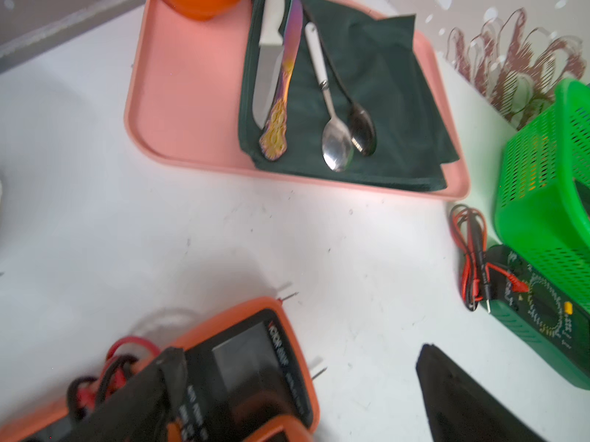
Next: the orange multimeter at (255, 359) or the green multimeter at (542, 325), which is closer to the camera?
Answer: The orange multimeter
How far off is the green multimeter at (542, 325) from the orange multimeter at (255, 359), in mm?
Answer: About 318 mm
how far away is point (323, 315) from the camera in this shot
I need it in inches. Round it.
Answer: About 8 in
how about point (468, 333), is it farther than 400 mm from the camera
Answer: No
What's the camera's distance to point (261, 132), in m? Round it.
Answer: About 0.24 m
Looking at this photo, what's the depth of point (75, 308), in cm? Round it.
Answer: About 16 cm
